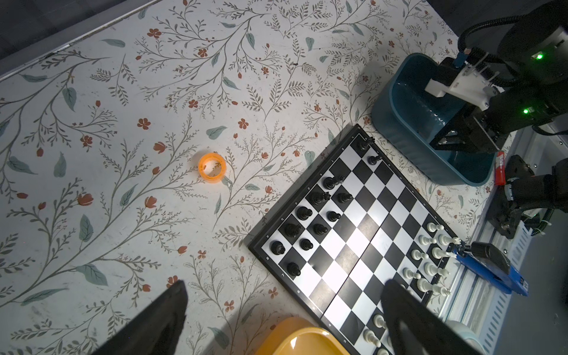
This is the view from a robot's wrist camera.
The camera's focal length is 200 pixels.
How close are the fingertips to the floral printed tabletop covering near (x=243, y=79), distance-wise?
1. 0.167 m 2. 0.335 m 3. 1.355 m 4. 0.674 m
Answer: 2
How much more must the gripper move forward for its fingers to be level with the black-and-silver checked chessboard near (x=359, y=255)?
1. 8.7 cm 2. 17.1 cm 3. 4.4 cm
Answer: 2
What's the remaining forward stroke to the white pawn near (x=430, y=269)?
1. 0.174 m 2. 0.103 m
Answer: 1
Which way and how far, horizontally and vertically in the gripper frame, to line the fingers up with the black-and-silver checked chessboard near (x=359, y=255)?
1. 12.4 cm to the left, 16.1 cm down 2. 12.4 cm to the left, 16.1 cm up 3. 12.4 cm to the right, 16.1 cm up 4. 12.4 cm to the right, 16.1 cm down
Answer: 4
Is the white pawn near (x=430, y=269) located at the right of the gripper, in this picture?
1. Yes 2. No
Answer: 1
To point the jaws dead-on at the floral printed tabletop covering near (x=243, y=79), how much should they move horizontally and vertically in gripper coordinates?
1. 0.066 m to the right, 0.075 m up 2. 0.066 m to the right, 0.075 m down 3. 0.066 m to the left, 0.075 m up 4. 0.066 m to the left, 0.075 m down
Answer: 3
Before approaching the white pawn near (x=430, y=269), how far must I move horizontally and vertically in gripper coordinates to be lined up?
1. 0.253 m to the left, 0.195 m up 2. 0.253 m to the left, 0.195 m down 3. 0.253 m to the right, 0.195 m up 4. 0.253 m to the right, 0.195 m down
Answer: 4
